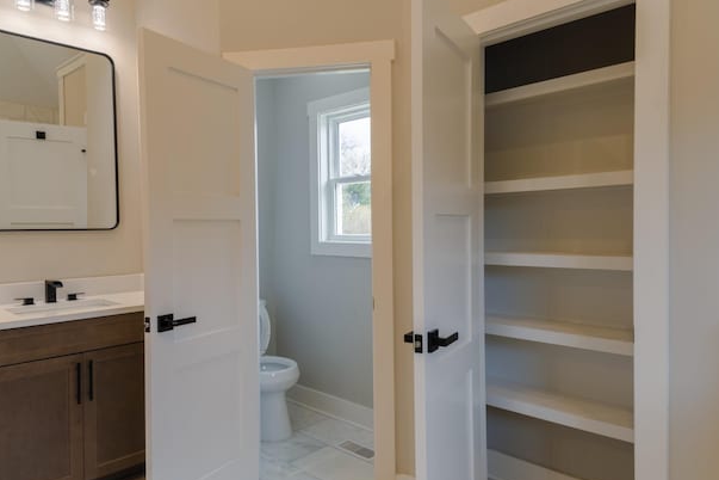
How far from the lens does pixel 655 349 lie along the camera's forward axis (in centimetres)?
139

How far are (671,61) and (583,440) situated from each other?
62.1 inches

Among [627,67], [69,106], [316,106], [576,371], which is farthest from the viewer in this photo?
[316,106]

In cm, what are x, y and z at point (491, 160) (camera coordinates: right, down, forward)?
(66, -40, 225)

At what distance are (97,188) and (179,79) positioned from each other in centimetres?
125

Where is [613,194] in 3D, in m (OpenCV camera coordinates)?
(1.08, -0.20, 1.91)

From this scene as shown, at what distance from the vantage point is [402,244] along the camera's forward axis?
6.80ft

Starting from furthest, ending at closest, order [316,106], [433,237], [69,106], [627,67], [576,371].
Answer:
1. [316,106]
2. [69,106]
3. [576,371]
4. [627,67]
5. [433,237]

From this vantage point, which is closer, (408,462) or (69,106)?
(408,462)

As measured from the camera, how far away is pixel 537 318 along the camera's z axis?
2109 mm

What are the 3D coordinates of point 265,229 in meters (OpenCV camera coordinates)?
(-0.74, -0.08, 3.50)

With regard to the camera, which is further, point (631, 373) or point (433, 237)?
point (631, 373)

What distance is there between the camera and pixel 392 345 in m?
2.09

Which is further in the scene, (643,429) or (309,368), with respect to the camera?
(309,368)

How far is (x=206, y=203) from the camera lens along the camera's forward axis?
1.87 meters

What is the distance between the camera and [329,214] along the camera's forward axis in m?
3.19

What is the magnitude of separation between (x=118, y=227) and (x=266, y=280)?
3.79ft

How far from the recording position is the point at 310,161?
10.6 feet

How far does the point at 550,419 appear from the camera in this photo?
1.83 meters

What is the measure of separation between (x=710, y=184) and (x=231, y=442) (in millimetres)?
2053

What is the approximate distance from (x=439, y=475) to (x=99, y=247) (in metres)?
2.31

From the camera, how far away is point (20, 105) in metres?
2.34

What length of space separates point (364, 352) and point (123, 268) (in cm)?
161
